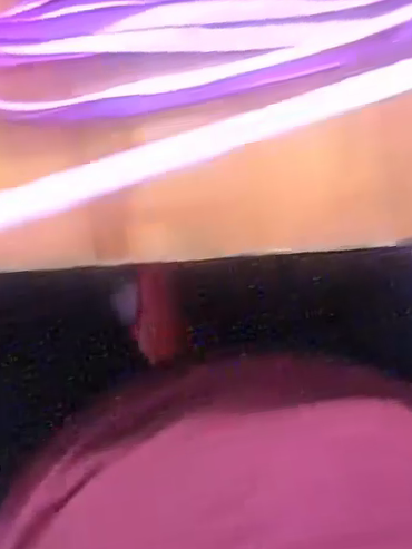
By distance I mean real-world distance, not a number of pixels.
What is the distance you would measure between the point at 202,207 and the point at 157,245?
0.078 feet

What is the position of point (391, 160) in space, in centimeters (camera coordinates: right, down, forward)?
(7.5, -4.7, 25.6)

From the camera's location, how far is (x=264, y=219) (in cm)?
25.6

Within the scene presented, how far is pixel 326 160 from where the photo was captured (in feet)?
0.83

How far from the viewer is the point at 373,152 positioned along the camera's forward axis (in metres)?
0.26

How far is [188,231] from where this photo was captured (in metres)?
0.25

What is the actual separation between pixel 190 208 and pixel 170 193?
10mm

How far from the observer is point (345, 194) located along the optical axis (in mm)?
255

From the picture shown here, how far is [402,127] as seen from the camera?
0.830 feet

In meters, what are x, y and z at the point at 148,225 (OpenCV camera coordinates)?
(-0.023, -0.021, 0.251)

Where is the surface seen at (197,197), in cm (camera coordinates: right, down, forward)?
(-0.4, -3.2, 25.3)

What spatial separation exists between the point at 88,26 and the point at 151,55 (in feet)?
0.09

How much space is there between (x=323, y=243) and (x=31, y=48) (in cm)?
13.9

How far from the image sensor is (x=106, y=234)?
24.7 cm

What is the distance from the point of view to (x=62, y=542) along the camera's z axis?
0.27 m

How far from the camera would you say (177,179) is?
251mm
